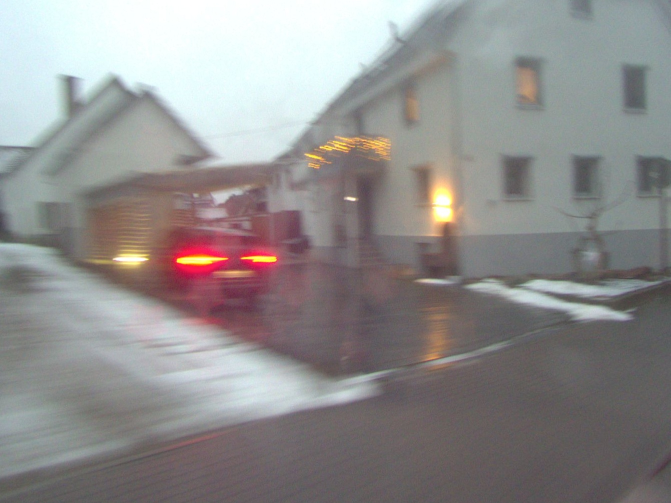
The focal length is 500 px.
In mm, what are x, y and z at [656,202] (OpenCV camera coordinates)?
(9691, -1429, 15442)

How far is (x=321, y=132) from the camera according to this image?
18761 mm

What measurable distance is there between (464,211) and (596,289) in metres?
3.71

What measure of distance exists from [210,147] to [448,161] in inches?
260

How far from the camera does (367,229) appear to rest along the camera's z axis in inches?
754

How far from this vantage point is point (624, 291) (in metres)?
10.0

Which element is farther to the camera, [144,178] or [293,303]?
[293,303]

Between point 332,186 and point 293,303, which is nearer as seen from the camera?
point 293,303

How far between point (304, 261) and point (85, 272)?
9228 millimetres

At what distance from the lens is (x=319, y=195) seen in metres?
19.8

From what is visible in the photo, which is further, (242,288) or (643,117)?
(643,117)

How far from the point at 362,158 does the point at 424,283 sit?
5.50m

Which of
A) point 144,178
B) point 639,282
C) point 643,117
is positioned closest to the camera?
point 144,178

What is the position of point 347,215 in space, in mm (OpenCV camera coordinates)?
(432, -1332, 19028)

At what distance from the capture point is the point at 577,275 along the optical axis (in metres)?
12.8

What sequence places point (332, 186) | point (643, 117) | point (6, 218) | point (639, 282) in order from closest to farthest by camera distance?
point (639, 282) < point (643, 117) < point (332, 186) < point (6, 218)

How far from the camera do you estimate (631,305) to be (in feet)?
32.3

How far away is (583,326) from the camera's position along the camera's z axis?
8.18 m

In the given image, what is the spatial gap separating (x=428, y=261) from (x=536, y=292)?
3.50m

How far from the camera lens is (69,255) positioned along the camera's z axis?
13.0m

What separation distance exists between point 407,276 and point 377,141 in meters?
5.19

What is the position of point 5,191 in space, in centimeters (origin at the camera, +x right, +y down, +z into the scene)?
(-1463, -258, 2136)

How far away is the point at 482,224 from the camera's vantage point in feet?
44.0
